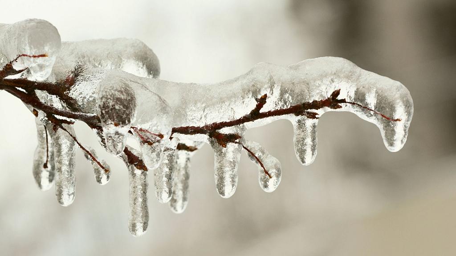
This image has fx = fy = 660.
(1) Looking at the picture, what's the actual width of the icy bead at (64, 164)? Tell me briefly.
Solution: 0.008 meters, roughly.
(2) Tell me the actual length of the clear icicle at (137, 197). Tell me briefly.
Solution: close to 0.038 meters
(3) Looking at this picture, how long is the icy bead at (64, 164)? Tell me briefly.
Solution: About 0.035 meters.
(4) Depth of the icy bead at (64, 164) from the viewer? Tell me briefly.
Solution: I'd say 0.284 meters.
(5) From the camera, how far is the clear icicle at (137, 197)? Tell me briefly.
Solution: Maybe 0.284 meters.
(6) What is the distance between the clear icicle at (137, 197) and the icy bead at (64, 164), measured point to point? Tell me briefly.
Solution: 0.035 meters
